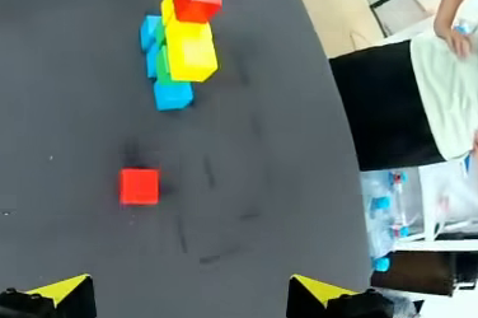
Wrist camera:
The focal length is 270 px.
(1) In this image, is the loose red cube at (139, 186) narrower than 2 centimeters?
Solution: No
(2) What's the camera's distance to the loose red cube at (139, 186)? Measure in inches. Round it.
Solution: 9 inches
